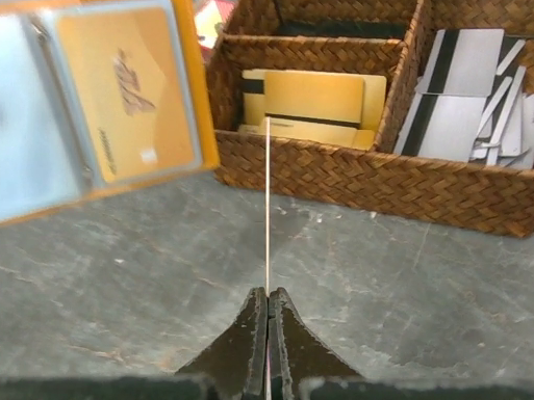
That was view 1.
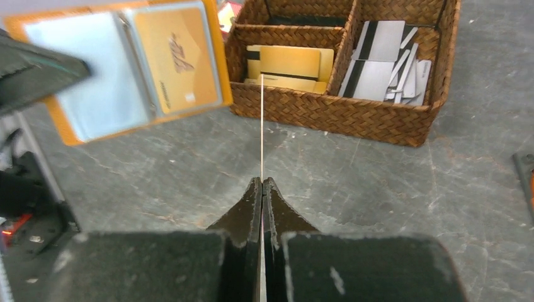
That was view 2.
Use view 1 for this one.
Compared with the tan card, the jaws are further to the right in the image.
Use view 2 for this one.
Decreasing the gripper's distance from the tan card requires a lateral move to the left.
